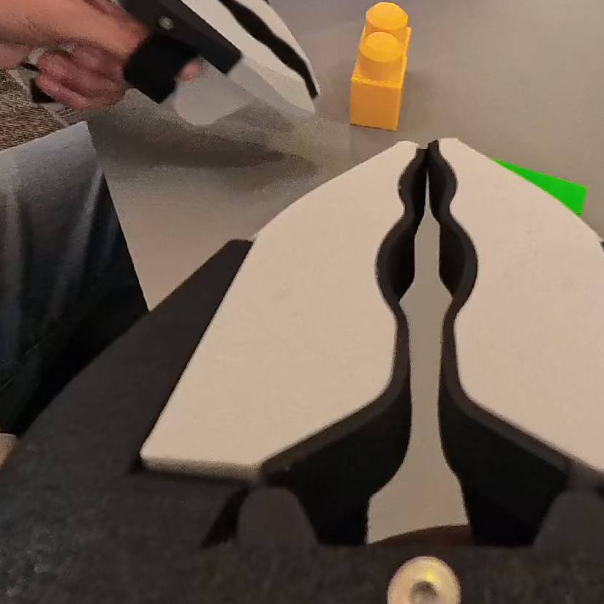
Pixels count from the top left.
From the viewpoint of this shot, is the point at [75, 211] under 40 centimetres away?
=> No
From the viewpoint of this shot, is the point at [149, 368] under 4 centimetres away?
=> No
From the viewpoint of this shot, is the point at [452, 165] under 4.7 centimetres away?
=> No
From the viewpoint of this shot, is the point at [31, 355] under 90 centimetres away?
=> Yes
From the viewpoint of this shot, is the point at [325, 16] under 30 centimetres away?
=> No
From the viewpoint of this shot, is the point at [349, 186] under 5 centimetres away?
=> No
